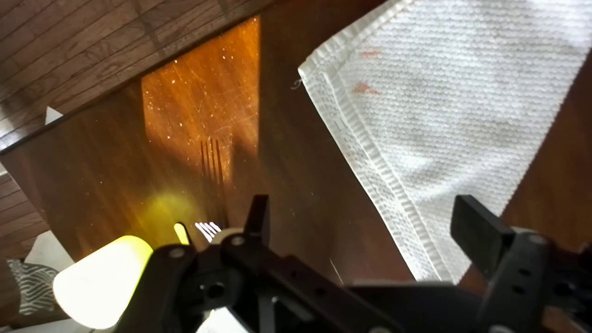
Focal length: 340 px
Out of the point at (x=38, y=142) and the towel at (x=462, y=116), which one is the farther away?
Between the point at (x=38, y=142) and the towel at (x=462, y=116), the more distant from the lens is the point at (x=38, y=142).
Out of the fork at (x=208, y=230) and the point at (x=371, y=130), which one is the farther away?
Between the fork at (x=208, y=230) and the point at (x=371, y=130), the more distant from the lens is the fork at (x=208, y=230).
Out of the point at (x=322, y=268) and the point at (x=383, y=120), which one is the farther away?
Between the point at (x=322, y=268) and the point at (x=383, y=120), the more distant from the lens is the point at (x=322, y=268).
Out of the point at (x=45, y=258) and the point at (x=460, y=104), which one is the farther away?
Between the point at (x=45, y=258) and the point at (x=460, y=104), the more distant from the lens is the point at (x=45, y=258).
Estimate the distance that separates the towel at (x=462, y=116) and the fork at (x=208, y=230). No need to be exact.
distance from the towel at (x=462, y=116) to the fork at (x=208, y=230) is roughly 29 centimetres
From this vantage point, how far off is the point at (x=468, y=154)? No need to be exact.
The depth of the point at (x=468, y=154) is 29 centimetres.
